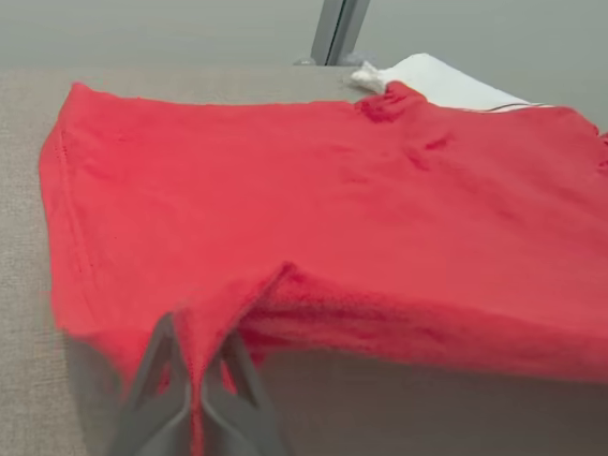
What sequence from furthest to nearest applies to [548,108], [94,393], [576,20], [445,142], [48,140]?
[576,20]
[548,108]
[445,142]
[48,140]
[94,393]

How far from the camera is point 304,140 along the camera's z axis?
348 mm

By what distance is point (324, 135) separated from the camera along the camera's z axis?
0.359m

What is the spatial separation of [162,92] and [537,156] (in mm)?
259

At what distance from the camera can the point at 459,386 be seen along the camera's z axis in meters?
0.260

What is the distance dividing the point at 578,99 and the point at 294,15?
368mm

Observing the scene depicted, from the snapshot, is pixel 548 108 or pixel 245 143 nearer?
pixel 245 143

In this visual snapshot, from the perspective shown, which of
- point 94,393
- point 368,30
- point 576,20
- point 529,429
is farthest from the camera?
point 576,20

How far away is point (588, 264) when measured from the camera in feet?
0.999

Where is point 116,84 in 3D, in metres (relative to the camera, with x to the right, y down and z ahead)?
(-0.141, -0.109, 0.391)

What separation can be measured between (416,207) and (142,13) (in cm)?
50.0

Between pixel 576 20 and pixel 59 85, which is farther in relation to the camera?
pixel 576 20

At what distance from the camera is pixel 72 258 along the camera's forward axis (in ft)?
0.779

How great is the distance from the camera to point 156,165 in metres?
0.300

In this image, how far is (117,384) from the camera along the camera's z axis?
20.4 centimetres

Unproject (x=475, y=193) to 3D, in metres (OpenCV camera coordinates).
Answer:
(0.098, -0.019, 0.336)

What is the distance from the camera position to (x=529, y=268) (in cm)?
29.0

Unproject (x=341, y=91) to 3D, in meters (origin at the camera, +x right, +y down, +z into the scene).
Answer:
(0.029, -0.109, 0.447)

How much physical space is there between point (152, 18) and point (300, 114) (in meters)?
0.386

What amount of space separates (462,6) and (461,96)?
43.6 centimetres

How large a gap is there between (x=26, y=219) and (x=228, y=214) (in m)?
0.107

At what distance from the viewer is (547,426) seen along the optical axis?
0.849 feet
